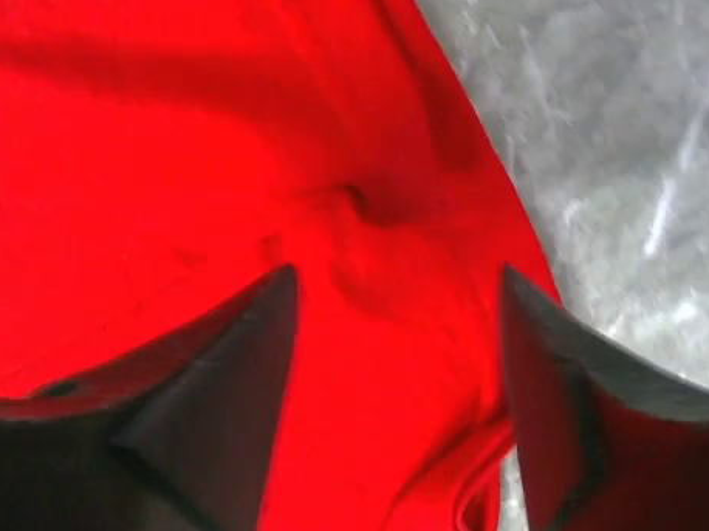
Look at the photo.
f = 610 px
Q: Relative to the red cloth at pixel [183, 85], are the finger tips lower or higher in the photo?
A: Lower
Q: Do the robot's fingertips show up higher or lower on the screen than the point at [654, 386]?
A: Higher
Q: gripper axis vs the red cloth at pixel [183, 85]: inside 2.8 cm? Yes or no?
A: No
